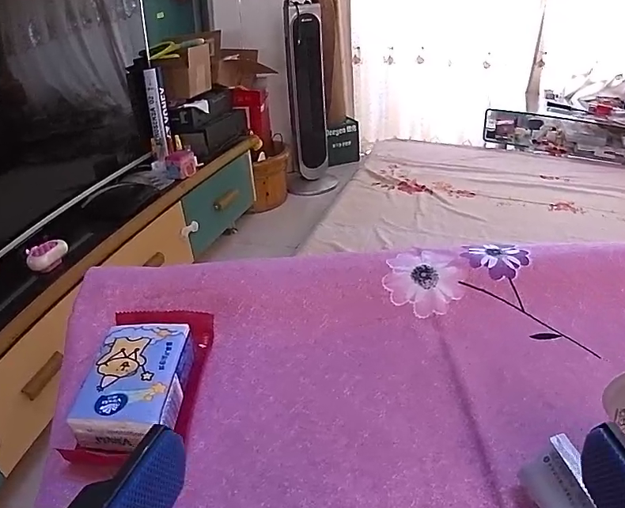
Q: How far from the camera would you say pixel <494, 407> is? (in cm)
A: Looks like 23.1 cm.
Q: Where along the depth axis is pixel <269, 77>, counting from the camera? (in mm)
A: About 2196 mm from the camera.
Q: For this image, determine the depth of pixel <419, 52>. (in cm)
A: Around 250.0 cm.
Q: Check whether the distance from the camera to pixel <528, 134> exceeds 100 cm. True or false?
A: true
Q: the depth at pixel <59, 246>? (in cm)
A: Estimated at 118.5 cm.
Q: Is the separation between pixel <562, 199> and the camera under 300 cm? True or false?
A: true
